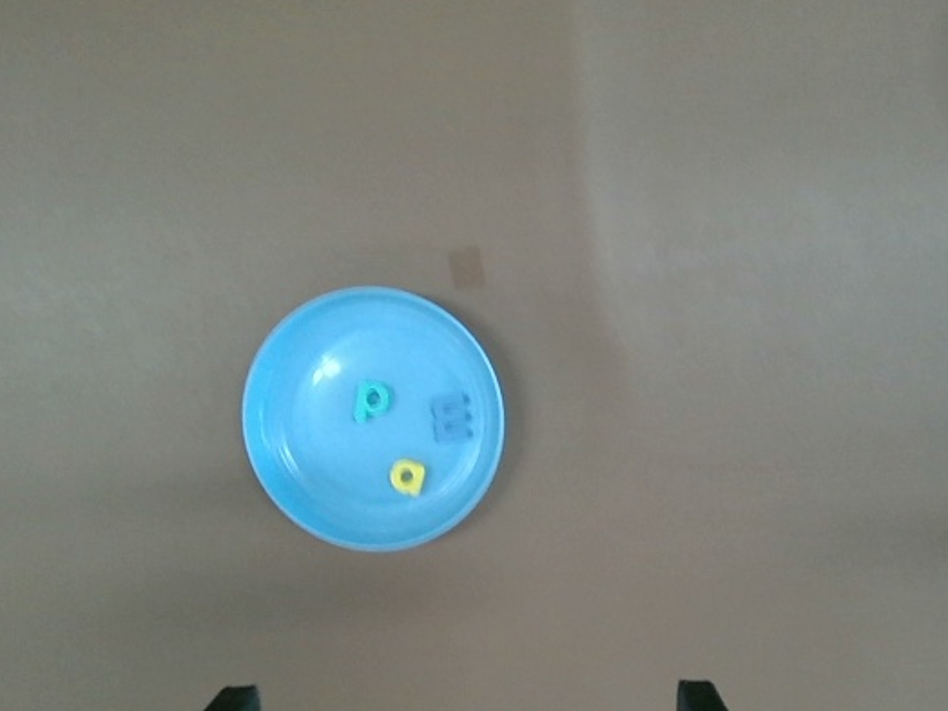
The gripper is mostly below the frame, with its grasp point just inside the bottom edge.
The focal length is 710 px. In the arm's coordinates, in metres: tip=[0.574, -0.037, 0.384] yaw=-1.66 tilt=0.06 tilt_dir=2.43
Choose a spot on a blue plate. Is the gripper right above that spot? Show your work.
Blue plate: at (305, 467)
Spot straight below the gripper: (520, 442)
Gap right in the picture ≈ -0.169 m
Gap up in the picture ≈ -0.016 m
Picture right, in the arm's axes = (cos(yaw), sin(yaw)) = (cos(-1.66), sin(-1.66)) = (-0.089, -0.996)
Picture up, in the arm's axes = (-sin(yaw), cos(yaw)) = (0.996, -0.089)
Move = gap right * picture right + gap up * picture up = -0.169 * (-0.089, -0.996) + (-0.016) * (0.996, -0.089) = (-0.001, 0.170) m
Target = tip + move = (0.574, -0.037) + (-0.001, 0.170) = (0.573, 0.133) m
Length of the move = sqrt((-0.001)^2 + 0.170^2) = 0.170 m
Lined up (within 0.02 m)? 0.170 >= 0.02, so no
